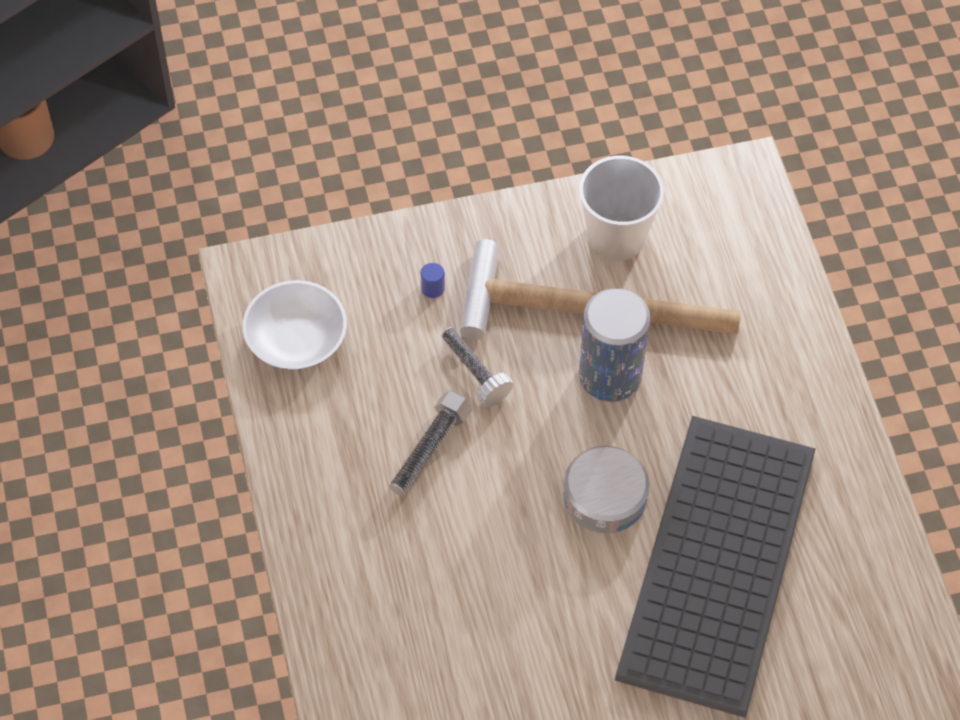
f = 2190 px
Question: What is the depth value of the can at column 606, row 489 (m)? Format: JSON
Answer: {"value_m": 2.18}

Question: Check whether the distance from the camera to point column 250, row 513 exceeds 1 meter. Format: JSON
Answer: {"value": true}

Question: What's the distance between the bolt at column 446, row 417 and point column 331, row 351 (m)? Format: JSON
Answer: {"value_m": 0.14}

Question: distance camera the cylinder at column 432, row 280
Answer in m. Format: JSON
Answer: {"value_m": 2.31}

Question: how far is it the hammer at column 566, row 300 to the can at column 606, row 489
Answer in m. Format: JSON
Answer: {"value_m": 0.23}

